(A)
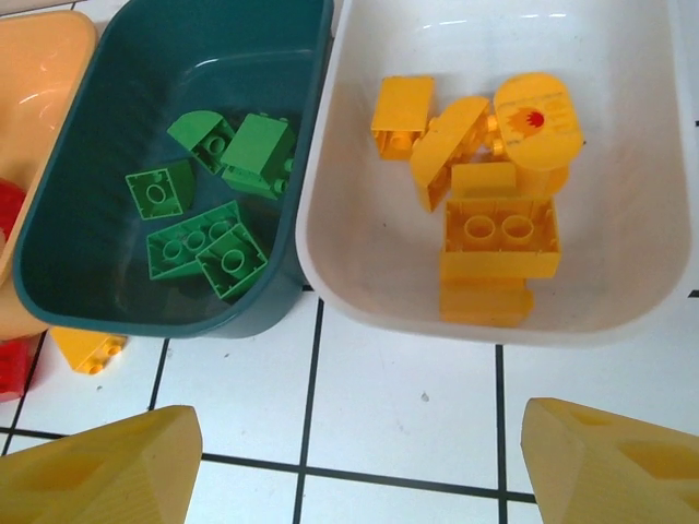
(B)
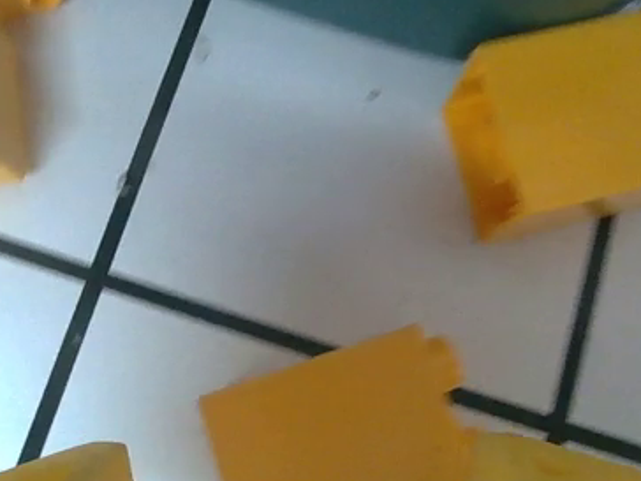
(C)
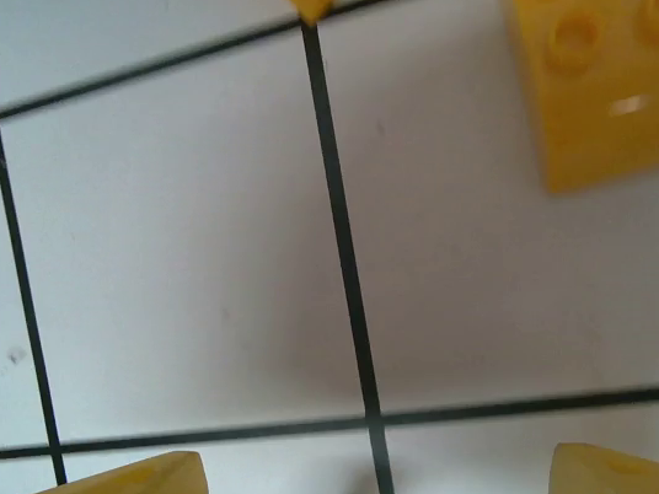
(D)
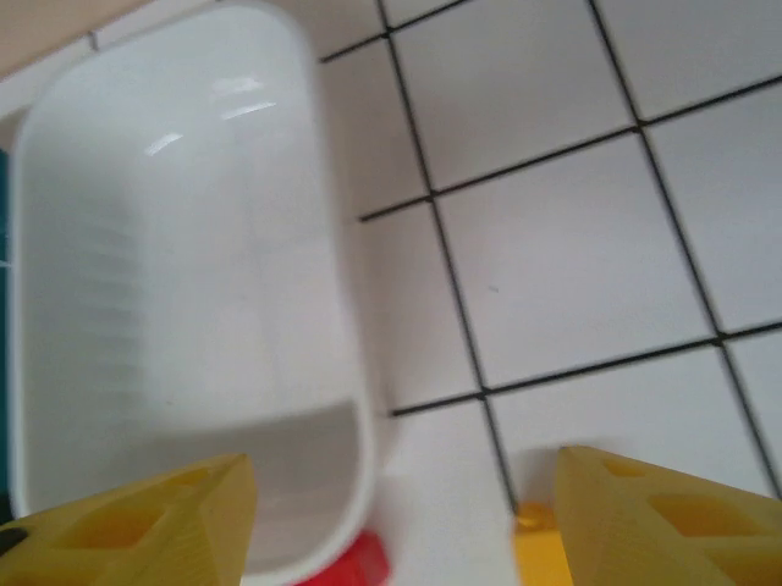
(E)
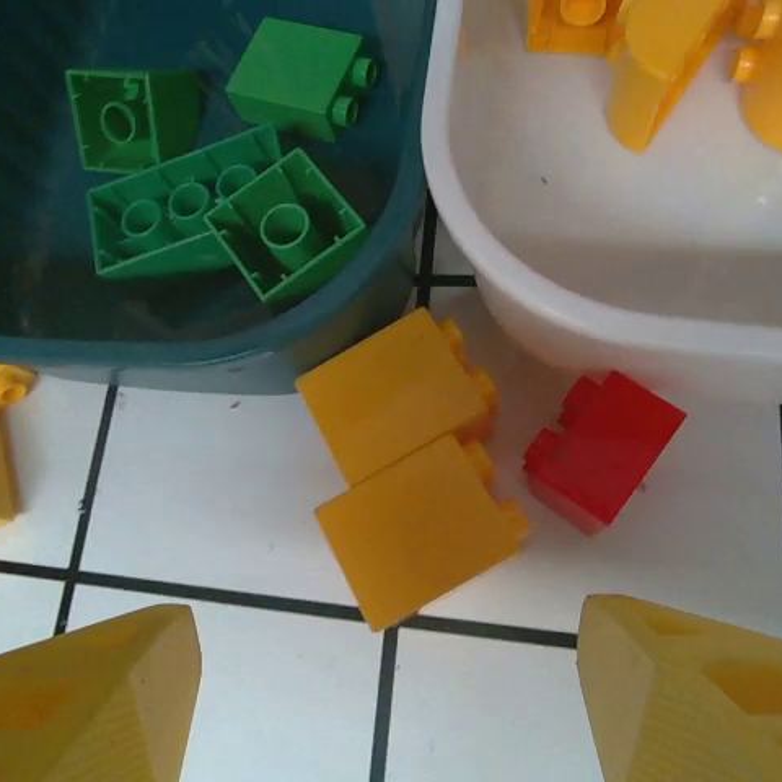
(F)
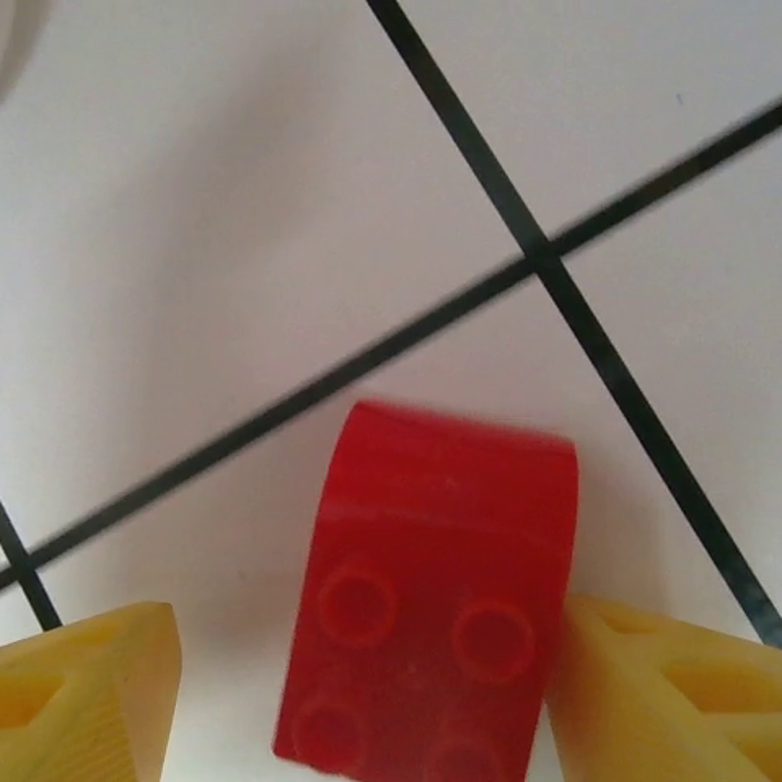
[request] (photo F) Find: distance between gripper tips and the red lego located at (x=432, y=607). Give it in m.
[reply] 0.021m
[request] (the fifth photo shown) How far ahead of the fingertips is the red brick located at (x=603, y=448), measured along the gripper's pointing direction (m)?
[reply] 0.058m
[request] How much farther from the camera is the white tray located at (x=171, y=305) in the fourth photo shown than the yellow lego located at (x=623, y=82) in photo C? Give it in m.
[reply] 0.187m
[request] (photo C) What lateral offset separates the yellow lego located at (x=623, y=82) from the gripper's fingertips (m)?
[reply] right: 0.044m
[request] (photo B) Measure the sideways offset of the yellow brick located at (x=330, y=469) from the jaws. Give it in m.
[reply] right: 0.006m
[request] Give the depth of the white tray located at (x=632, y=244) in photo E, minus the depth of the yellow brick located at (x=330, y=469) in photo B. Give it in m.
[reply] 0.071m
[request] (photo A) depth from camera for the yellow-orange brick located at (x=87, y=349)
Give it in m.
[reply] 0.265m
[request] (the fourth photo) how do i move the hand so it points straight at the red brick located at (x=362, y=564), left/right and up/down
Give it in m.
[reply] left: 0.014m / down: 0.116m
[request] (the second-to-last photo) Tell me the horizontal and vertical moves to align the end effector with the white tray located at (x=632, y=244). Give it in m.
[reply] right: 0.074m / up: 0.029m
